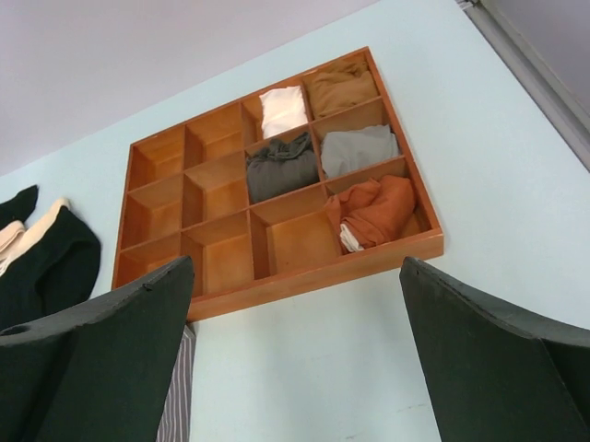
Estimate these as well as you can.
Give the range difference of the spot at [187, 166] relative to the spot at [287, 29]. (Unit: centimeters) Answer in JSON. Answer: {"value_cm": -7.7}
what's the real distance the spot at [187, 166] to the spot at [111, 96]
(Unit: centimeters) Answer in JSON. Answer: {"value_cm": 23.9}
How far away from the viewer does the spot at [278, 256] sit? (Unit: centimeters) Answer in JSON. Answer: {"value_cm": 38.2}
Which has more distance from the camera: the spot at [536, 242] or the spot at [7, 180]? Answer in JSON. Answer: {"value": "spot at [7, 180]"}
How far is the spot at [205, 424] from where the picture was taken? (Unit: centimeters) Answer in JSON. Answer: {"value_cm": 33.9}
